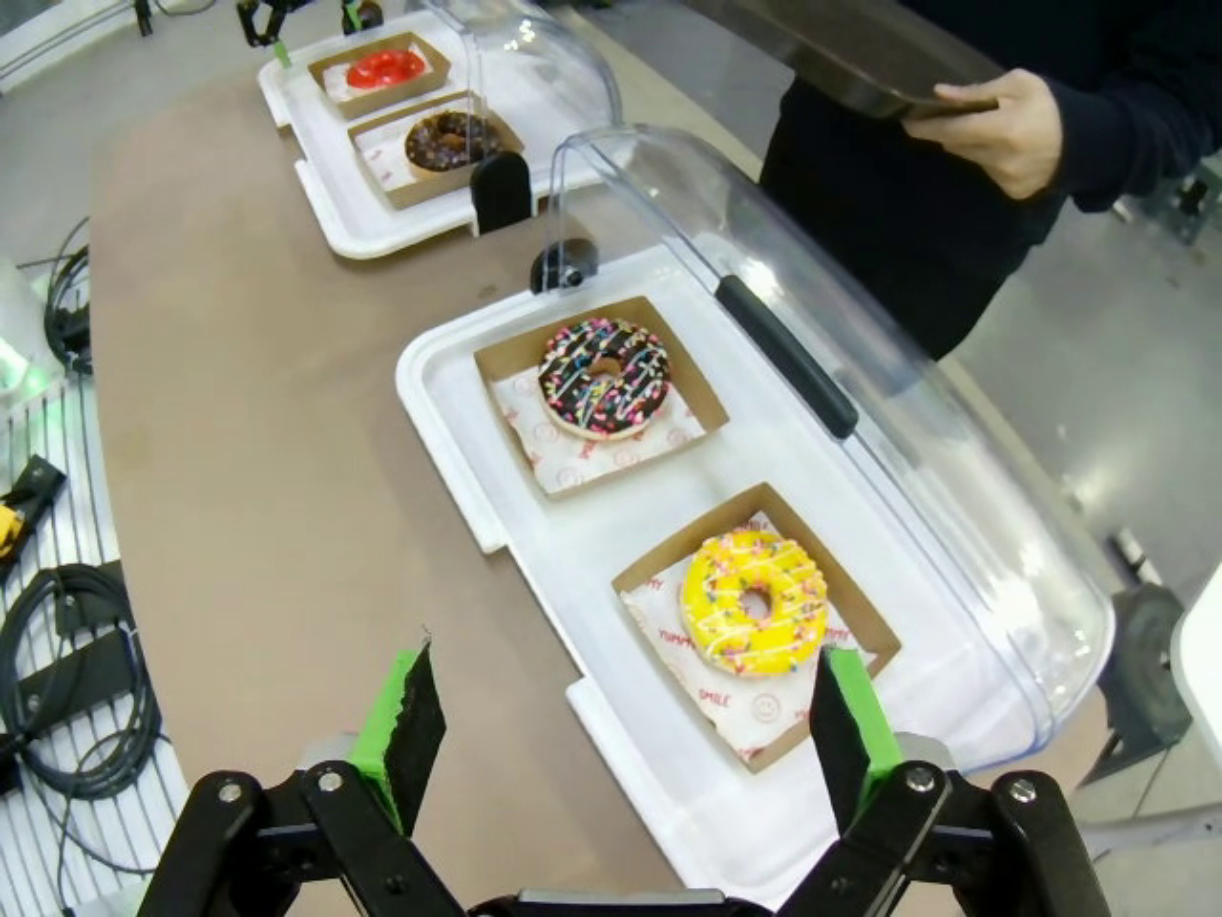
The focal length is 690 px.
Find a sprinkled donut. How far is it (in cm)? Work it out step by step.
Pixel: (604, 371)
Edge pixels: (539, 379), (669, 379)
Size in the image = 669 - 539 = 130 px
True size: about 9.0 cm
Distance = focal length * true size / size in the image = 690 * 9.0 / 130 = 47.8 cm
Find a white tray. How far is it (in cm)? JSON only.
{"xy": [739, 831], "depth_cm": 37.0}
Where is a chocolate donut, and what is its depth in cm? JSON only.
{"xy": [434, 144], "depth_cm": 60.2}
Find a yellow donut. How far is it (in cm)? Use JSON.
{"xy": [739, 562], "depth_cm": 41.9}
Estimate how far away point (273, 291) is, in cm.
54.7
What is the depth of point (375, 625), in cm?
42.2
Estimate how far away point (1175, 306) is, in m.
2.06
